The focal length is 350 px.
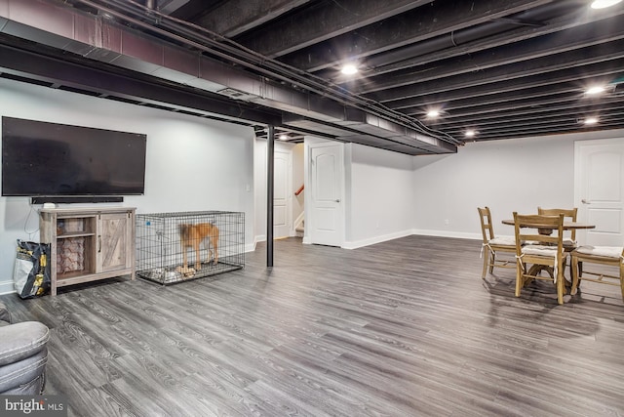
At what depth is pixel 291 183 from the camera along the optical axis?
8969 millimetres

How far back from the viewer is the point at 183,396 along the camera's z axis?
2.00 m

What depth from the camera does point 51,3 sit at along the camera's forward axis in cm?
222

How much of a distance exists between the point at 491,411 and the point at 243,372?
1.46 m

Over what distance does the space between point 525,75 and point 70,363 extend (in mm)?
4751

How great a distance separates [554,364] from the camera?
2.37 metres

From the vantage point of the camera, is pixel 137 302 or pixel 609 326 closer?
pixel 609 326

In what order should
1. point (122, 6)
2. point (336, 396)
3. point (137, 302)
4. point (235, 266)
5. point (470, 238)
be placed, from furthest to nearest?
point (470, 238), point (235, 266), point (137, 302), point (122, 6), point (336, 396)

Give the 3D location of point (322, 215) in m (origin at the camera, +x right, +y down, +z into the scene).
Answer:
(0.22, 0.15, 7.64)

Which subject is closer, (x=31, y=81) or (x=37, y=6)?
(x=37, y=6)

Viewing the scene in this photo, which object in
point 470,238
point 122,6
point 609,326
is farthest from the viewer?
point 470,238

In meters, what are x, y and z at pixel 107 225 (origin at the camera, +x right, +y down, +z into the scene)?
(-2.48, 0.20, 4.23)

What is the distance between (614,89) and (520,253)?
240cm

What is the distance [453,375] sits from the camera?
2229 millimetres

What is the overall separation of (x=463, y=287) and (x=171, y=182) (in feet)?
14.3

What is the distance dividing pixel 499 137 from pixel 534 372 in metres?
6.96

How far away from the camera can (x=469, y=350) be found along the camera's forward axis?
2.59 meters

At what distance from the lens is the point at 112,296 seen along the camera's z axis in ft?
12.5

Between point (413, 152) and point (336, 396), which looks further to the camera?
point (413, 152)

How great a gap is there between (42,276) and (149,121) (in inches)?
94.2

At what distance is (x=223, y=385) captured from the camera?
6.93 feet

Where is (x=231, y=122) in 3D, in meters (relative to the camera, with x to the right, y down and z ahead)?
(-1.41, -1.50, 6.11)

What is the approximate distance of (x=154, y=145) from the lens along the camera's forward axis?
5.05 metres
